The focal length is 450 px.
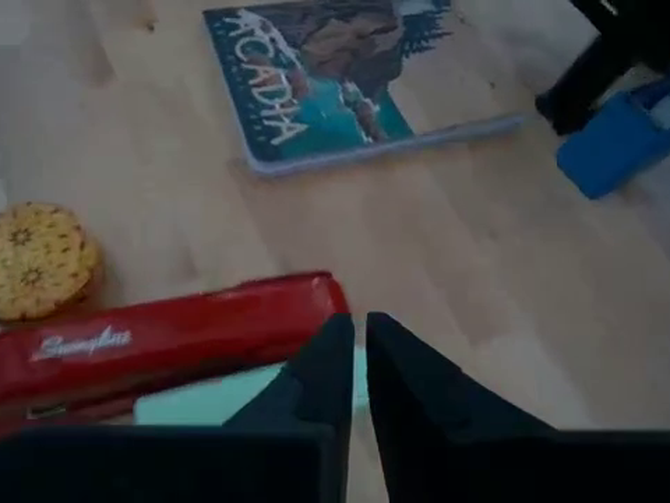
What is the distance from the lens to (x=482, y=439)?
0.05m

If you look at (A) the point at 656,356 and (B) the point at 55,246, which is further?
(A) the point at 656,356

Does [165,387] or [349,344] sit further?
[165,387]

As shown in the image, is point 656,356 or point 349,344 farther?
point 656,356

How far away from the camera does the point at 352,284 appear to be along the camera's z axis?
28.2 centimetres

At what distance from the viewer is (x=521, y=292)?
30.6cm

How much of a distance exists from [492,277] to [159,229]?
0.22 metres

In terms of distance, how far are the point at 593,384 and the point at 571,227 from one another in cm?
11.4

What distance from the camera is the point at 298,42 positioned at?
1.145 ft

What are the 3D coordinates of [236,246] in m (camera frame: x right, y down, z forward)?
(-0.061, -0.003, 0.276)

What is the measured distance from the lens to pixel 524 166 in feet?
1.16

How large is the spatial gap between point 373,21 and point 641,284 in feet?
0.95

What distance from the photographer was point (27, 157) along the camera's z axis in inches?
10.67

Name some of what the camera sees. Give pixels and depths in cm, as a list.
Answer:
- glossy Acadia book (346, 63): 35.1 cm
- red stapler (151, 356): 19.4 cm

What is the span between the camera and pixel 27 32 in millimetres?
309

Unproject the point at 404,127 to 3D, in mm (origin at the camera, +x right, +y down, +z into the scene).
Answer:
(51, -91, 336)

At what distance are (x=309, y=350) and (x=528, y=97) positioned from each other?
0.38 m

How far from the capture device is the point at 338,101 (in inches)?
13.06
